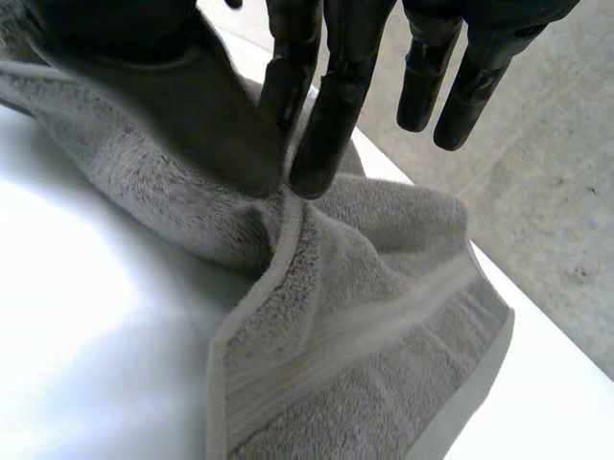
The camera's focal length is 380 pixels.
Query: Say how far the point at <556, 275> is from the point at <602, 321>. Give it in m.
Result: About 0.079 m.
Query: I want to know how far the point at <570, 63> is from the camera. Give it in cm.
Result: Maybe 54.5 cm.
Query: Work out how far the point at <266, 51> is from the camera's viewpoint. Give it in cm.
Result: About 88.7 cm from the camera.
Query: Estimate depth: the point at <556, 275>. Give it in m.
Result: It's roughly 0.550 m from the lens.
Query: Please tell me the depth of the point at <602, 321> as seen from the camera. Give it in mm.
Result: Its depth is about 512 mm.
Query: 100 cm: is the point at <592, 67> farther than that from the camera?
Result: nope
